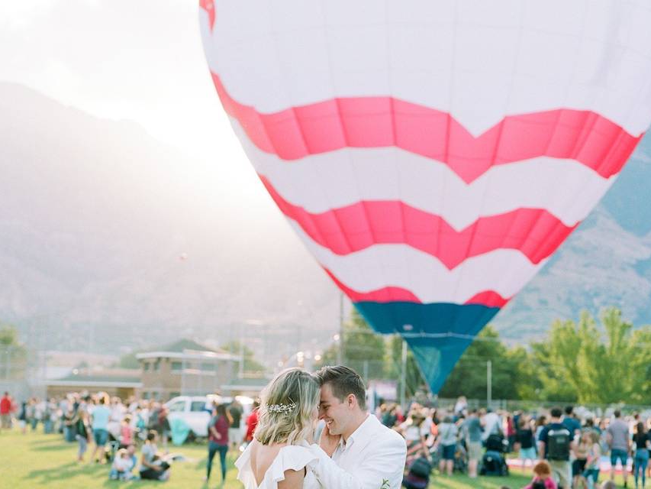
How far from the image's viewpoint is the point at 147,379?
2033 inches

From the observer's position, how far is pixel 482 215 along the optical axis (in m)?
13.1

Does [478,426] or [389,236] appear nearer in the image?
[389,236]

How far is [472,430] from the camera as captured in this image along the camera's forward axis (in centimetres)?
1845

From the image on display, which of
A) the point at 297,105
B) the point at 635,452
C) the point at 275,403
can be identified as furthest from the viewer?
the point at 635,452

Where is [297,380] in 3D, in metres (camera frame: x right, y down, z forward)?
(-0.10, 0.49, 3.67)

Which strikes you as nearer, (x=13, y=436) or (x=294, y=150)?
(x=294, y=150)

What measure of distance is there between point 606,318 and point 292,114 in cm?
5087

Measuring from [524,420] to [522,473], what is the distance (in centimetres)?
150

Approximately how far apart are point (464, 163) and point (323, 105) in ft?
6.19

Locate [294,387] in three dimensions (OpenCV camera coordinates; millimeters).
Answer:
(-109, 513, 3645)

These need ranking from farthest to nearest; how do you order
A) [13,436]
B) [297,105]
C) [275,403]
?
[13,436], [297,105], [275,403]

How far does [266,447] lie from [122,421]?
14896 mm

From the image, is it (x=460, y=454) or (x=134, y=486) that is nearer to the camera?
(x=134, y=486)

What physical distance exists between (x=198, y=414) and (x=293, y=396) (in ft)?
75.9

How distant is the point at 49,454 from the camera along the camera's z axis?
20233 millimetres

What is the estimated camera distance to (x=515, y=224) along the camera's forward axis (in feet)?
43.5

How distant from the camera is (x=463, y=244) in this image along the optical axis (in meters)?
13.2

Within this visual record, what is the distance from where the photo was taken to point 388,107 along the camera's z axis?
12.4 metres

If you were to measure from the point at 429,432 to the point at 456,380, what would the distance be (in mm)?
51109

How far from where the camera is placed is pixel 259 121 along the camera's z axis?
13.4 m

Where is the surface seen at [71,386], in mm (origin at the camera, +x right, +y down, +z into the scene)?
(-14640, 8155, 58633)

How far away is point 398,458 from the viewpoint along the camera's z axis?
3849 mm
